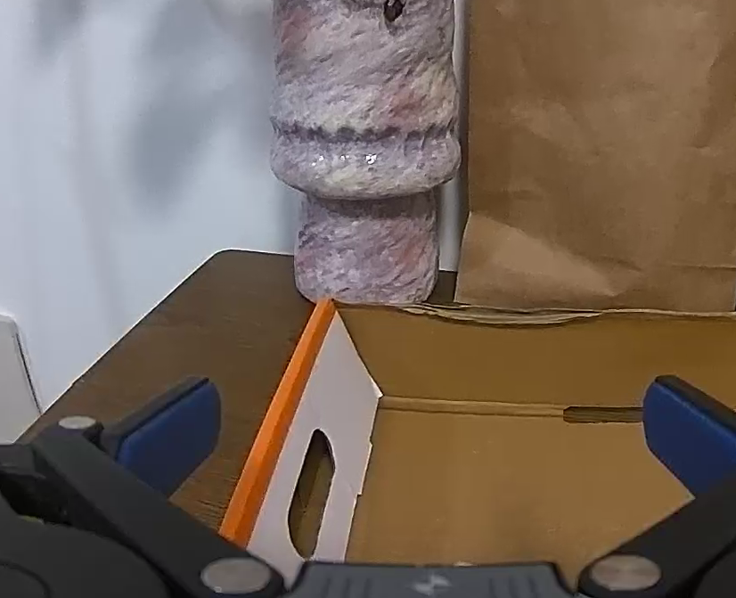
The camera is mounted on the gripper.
Q1. How far back from the lens is the spot at x=659, y=541, in centimeters? Round it. Digits only.
A1. 7

Q2. Work out how far the brown paper bag located at x=608, y=123 is from the camera's viewpoint. (Unit: centimeters) Round it. Digits only.
A2. 41

Q3. Depth of the open cardboard box located at x=617, y=364 from the viewer, in centimeters? Round it. Digits only.
A3. 35

Q4. Estimate the camera's range to the spot at x=346, y=151. (Unit: centimeters) Round it. Digits only.
A4. 41

Q5. Please give distance of the open cardboard box located at x=617, y=364 from the brown paper bag located at x=608, y=123. (Unit: centimeters) Round it. Digits only.
A5. 17

Q6. Between the spot at x=597, y=331 and the spot at x=109, y=304, which is nearer the lens?
A6. spot at x=597, y=331

Q7. Of the spot at x=700, y=549 and the spot at x=312, y=20, which sits deeper in the scene?
A7. spot at x=312, y=20

Q8. Tell me the distance from the viewpoint to the spot at x=517, y=325. (Unit: centimeters) Round it. Digits only.
A8. 35

